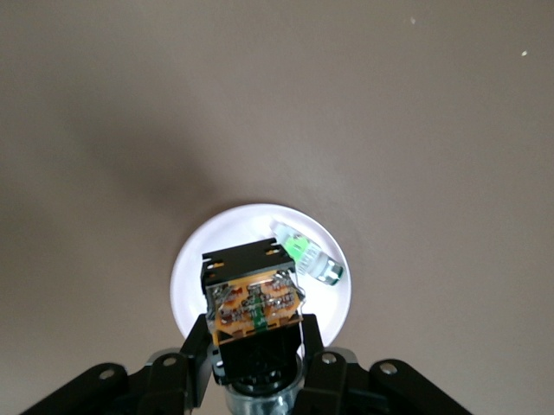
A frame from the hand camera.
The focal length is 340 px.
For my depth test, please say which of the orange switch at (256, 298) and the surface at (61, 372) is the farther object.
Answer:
The surface at (61, 372).
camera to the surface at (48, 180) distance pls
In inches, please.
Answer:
About 12.9 in.
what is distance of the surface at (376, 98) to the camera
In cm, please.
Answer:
About 34.8 cm.
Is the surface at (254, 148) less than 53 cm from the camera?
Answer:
Yep.
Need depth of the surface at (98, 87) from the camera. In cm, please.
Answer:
About 32.3 cm.
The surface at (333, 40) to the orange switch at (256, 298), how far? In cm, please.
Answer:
About 30.2 cm.
